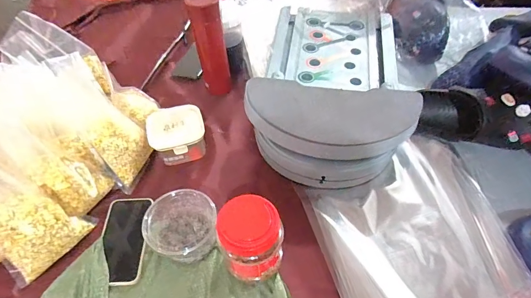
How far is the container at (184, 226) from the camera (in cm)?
55.3
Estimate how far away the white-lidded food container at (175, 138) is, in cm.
68.1
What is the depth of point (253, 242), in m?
0.46
